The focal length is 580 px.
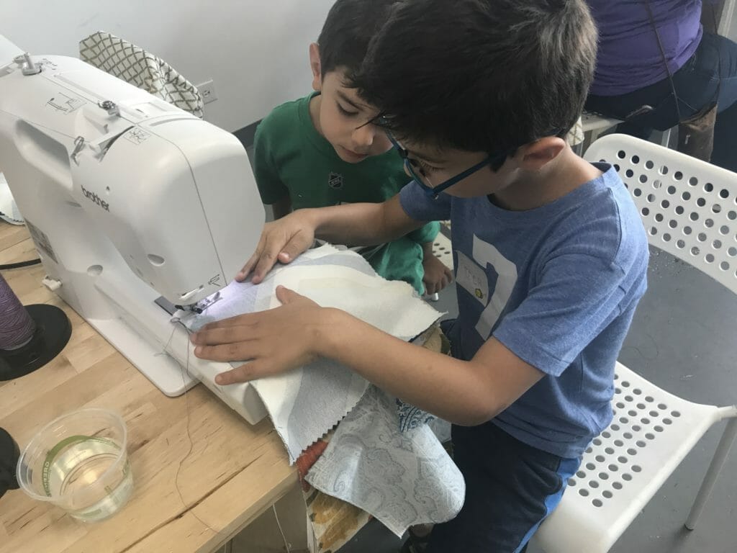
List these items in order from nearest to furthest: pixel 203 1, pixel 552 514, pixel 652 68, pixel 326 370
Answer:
pixel 326 370, pixel 552 514, pixel 652 68, pixel 203 1

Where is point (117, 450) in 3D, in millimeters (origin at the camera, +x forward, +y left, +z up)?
(718, 308, -213)

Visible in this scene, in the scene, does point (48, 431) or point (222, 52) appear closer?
point (48, 431)

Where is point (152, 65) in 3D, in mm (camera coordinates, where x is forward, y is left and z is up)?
(1396, 515, 504)

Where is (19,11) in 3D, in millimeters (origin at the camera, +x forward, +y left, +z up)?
(1902, 1134, 862)

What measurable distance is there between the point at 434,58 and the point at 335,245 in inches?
18.6

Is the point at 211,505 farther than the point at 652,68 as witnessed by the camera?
No

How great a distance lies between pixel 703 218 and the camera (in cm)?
102

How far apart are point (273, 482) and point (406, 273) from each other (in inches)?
25.4

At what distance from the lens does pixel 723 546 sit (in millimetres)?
1379

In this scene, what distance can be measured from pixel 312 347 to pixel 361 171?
2.01 feet

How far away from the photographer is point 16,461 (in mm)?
701

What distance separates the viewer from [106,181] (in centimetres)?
64

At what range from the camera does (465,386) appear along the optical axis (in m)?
0.70

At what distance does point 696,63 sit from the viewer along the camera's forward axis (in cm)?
203

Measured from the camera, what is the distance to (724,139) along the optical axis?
92.7 inches

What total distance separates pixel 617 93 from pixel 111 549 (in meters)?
1.94

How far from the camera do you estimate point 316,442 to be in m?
0.69

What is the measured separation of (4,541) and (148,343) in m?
0.29

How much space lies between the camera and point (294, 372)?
70cm

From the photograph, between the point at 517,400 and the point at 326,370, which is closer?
the point at 326,370

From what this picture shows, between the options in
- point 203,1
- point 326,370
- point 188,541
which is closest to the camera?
point 188,541

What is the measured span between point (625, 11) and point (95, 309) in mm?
1819
